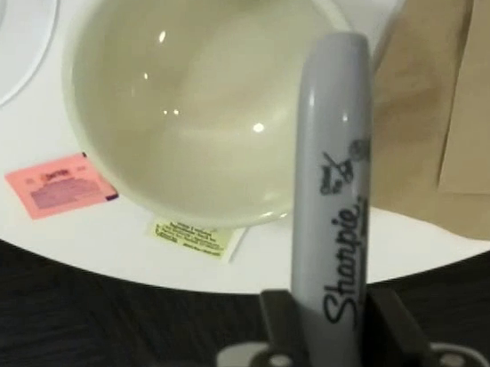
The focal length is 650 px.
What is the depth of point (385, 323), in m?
0.148
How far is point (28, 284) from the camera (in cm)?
149.4
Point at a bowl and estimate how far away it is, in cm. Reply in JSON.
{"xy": [200, 26], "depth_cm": 31.8}
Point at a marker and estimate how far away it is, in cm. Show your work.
Position in the image: (334, 110)
Opposite edges: (294, 210), (368, 212)
Apparent size = √((368 - 294)² + (212 - 210)²) = 74 px
Physical size ≈ 1.7 cm
Depth = focal length · physical size / apparent size = 650 · 1.7 / 74 = 14.9 cm
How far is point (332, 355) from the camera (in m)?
0.157
